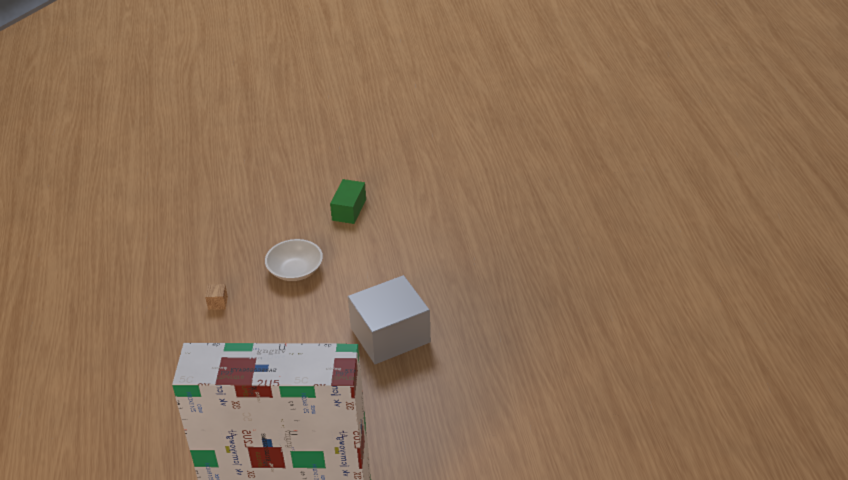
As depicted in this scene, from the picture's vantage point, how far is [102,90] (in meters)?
2.011

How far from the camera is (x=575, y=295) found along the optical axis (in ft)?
5.151

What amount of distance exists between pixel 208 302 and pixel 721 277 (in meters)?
0.751

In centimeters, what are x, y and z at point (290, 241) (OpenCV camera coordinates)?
(-20.3, 0.2, 164.0)

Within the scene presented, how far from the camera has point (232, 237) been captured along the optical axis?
5.535 feet

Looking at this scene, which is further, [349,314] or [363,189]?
[363,189]

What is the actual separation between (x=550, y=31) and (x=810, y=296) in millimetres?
816

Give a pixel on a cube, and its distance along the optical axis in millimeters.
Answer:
[216, 296], 1551 millimeters

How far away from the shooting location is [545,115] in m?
1.913

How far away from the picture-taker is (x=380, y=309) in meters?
1.467

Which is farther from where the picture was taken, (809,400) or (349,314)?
(349,314)

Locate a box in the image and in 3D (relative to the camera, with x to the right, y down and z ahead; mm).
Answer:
(389, 319), at (-46, 107, 1453)

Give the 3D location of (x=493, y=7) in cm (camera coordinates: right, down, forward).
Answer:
(14.2, -47.5, 220.6)

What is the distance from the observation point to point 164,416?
142.0 cm

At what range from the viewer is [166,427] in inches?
55.36

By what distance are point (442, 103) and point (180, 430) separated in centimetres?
81.7

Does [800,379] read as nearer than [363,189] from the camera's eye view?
Yes

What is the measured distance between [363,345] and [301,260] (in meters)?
0.206

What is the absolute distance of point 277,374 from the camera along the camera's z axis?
1.055 meters
